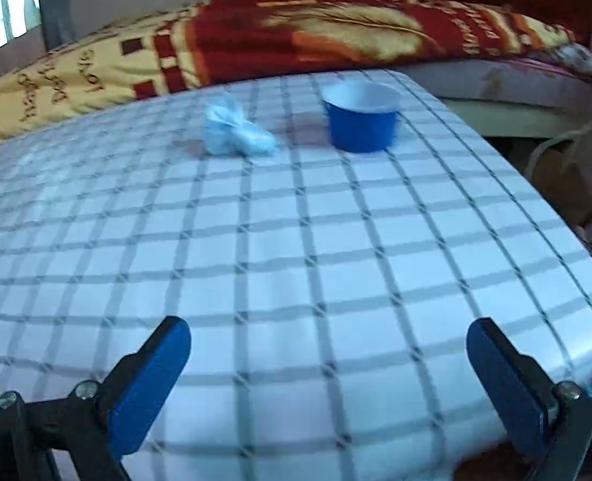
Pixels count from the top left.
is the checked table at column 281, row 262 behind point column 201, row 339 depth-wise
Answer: Yes.
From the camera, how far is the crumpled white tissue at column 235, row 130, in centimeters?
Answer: 29 cm.
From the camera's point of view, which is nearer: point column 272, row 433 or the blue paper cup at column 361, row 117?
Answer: Point column 272, row 433.
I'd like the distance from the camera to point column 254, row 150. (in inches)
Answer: 12 in.
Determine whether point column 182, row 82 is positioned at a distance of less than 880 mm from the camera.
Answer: Yes.
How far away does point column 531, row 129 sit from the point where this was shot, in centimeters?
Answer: 68 cm.
